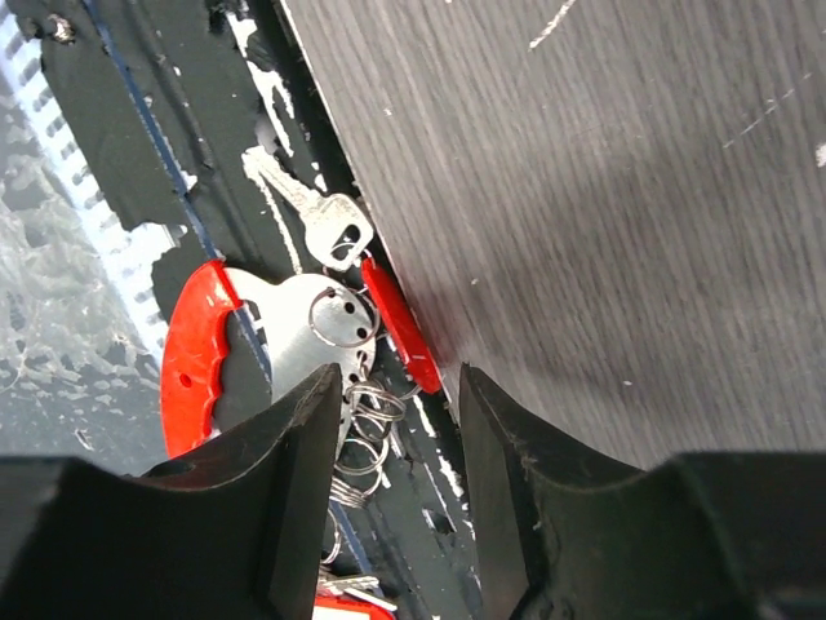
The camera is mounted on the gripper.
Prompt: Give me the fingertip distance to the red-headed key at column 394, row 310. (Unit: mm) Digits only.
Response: 26

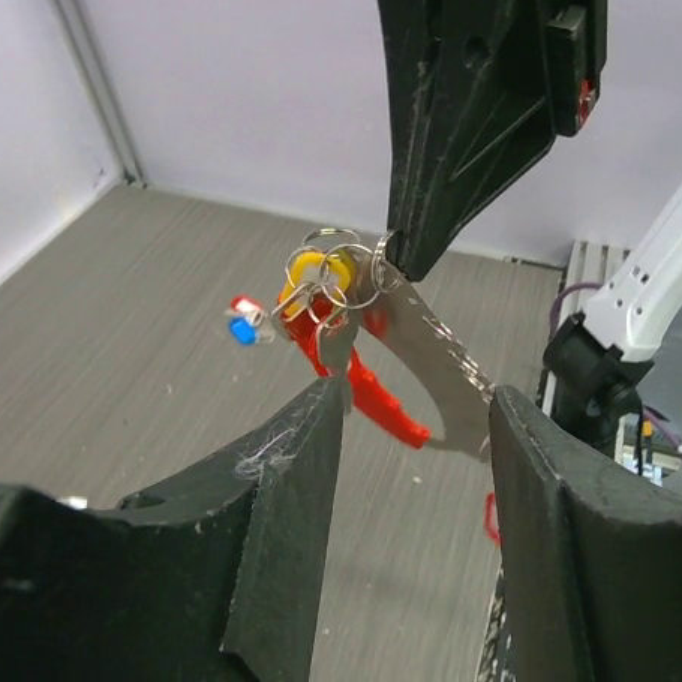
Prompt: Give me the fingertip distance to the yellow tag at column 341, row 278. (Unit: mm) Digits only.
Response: 63

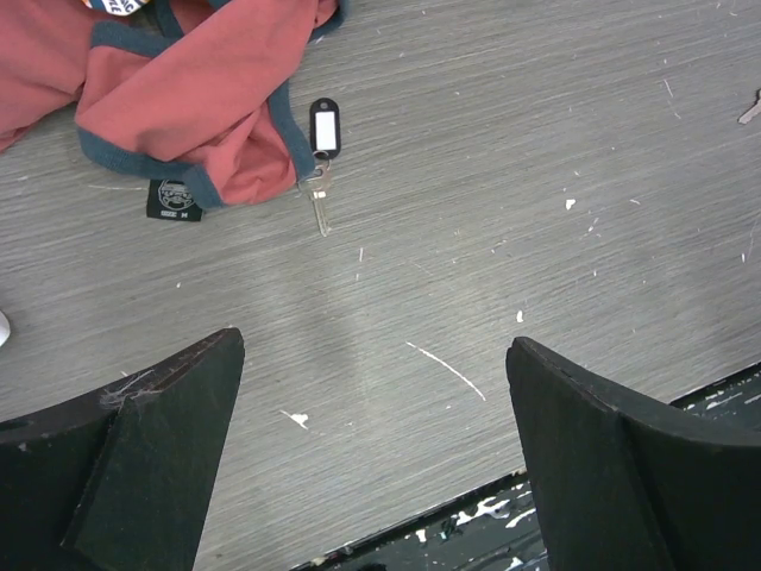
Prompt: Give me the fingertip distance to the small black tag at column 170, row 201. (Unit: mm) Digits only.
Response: 238

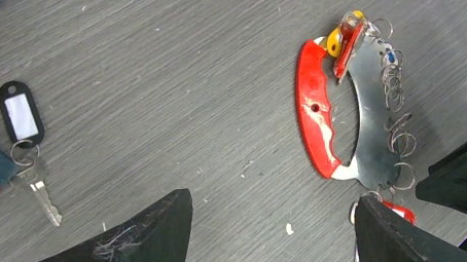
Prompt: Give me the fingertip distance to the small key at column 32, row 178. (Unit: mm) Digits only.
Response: 207

